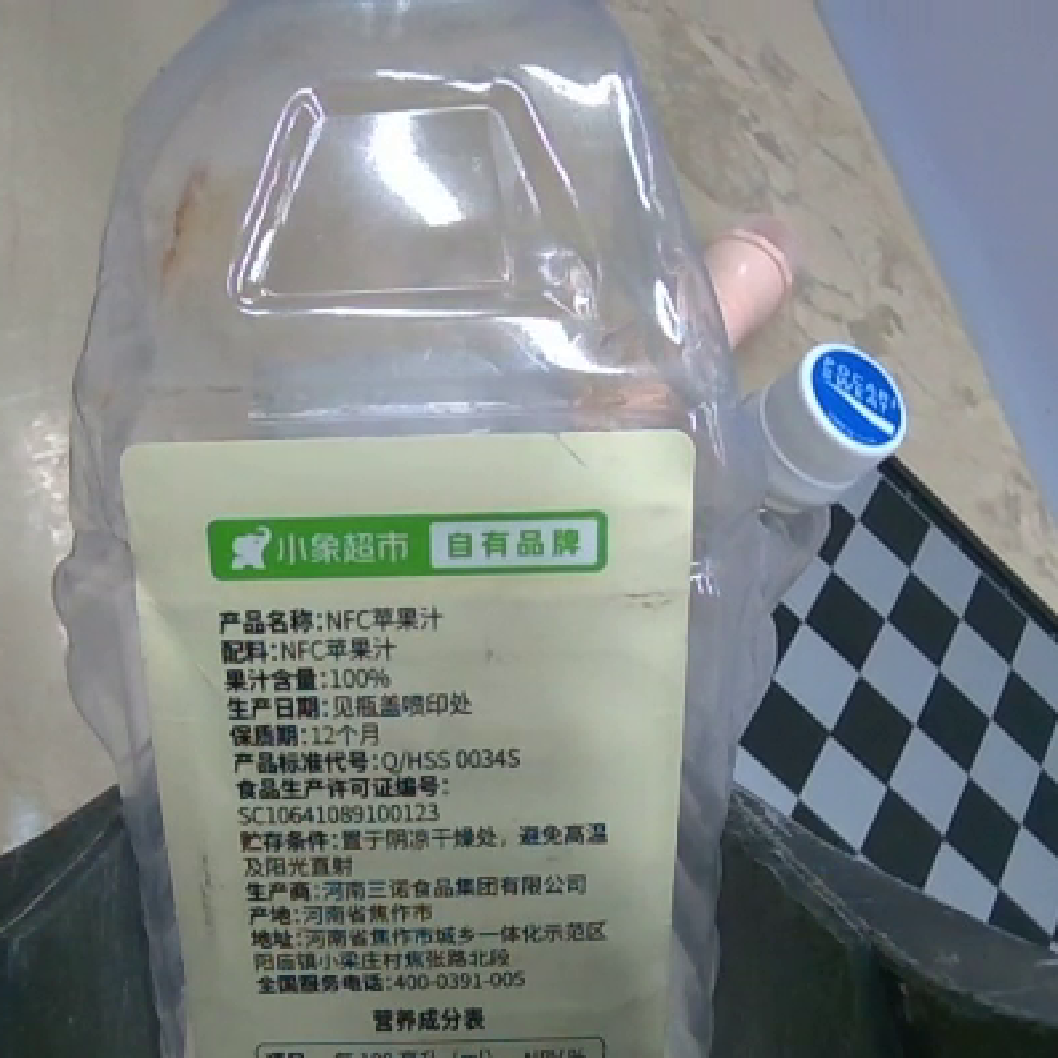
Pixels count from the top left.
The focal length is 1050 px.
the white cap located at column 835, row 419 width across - 0.034 meters
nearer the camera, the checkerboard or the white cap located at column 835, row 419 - the white cap
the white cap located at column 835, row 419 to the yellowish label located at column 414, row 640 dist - 0.165 meters
